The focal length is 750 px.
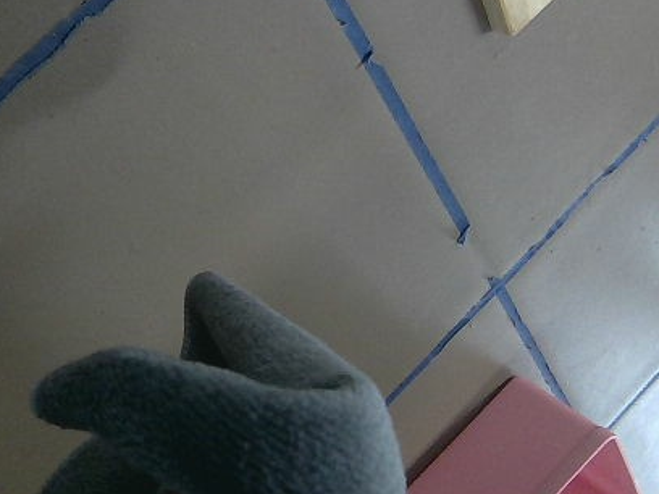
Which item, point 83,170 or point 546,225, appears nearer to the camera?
point 83,170

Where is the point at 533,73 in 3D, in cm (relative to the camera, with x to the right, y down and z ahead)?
(13.7, -11.6, 50.7)

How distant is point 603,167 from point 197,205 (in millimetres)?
366

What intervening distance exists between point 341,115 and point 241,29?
0.087 metres

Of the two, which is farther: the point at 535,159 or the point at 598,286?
the point at 598,286

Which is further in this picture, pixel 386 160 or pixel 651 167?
pixel 651 167

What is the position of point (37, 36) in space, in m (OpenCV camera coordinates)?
(-0.121, -0.088, 0.306)

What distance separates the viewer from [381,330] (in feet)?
1.797

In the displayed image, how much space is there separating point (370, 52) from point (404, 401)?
1.010 ft

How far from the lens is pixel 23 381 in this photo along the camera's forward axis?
15.23 inches

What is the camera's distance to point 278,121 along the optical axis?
1.316 ft

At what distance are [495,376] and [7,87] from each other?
0.503m

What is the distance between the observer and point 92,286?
0.383 m

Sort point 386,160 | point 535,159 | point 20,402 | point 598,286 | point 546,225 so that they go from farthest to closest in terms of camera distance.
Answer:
point 598,286
point 546,225
point 535,159
point 386,160
point 20,402

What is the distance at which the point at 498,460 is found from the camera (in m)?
0.658

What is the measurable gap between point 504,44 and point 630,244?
315 mm

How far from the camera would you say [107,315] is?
0.397 m

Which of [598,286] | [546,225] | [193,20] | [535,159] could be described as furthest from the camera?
[598,286]

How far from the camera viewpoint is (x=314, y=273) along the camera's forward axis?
0.476m

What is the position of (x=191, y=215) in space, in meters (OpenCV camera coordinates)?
(-0.074, -0.017, 0.397)

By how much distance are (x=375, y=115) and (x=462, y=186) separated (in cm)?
11.0

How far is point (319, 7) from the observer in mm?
381

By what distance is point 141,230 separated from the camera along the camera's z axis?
383mm
